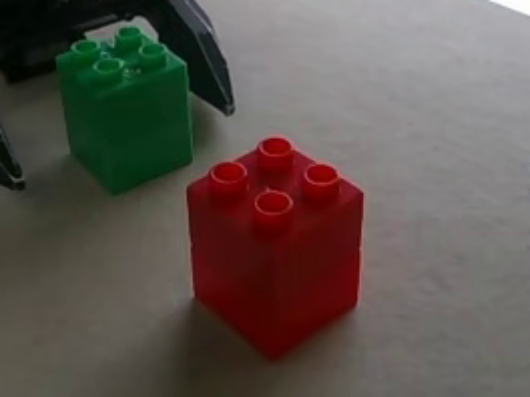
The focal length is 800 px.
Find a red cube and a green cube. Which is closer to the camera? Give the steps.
Red cube: pixel (274, 215), depth: about 17.9 cm
Green cube: pixel (127, 99), depth: about 24.7 cm
Compare the depths: 17.9 < 24.7
Closer to the camera: red cube
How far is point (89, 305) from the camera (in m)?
0.219
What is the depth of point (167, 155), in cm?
26.4
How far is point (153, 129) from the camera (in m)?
0.256
